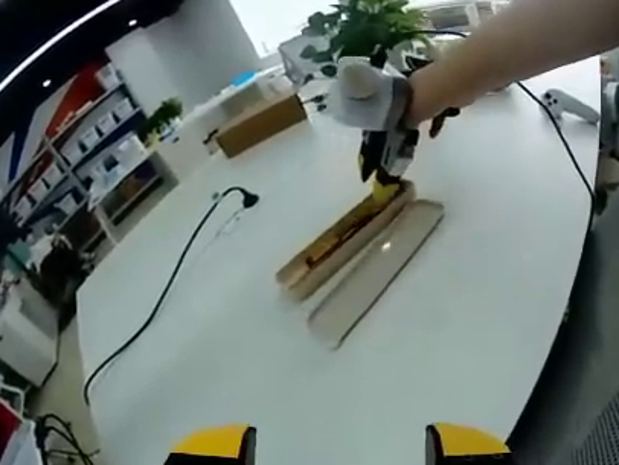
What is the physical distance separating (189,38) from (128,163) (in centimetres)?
281.3

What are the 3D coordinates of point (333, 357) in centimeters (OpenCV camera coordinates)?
(2.3, 13.2, 32.2)

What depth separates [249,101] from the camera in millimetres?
3530

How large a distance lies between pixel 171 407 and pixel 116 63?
5765 mm

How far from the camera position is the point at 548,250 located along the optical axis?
0.956 feet

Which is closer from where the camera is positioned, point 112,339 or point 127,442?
point 127,442

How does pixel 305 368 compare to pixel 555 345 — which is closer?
pixel 555 345

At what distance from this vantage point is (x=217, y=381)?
1.199ft

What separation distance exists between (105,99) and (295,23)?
10.552ft

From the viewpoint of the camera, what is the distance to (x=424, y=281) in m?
0.343

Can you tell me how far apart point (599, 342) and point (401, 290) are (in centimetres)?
22.5

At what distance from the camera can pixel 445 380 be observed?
247 mm

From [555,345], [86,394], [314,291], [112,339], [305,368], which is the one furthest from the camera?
[112,339]

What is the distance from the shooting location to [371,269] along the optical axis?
0.394 meters

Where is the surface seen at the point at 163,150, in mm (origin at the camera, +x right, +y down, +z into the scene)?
(-1413, -823, 2831)

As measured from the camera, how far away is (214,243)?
642mm

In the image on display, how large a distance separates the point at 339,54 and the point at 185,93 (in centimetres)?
475.9

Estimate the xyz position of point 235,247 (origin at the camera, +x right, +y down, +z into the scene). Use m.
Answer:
(-0.137, 0.026, 0.587)

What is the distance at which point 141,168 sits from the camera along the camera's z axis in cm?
454.4

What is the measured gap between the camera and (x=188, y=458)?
0.074m

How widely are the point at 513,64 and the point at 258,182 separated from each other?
2.064 ft

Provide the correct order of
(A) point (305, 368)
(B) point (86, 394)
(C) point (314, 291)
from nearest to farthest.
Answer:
(A) point (305, 368) < (C) point (314, 291) < (B) point (86, 394)

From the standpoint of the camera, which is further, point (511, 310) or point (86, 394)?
point (86, 394)
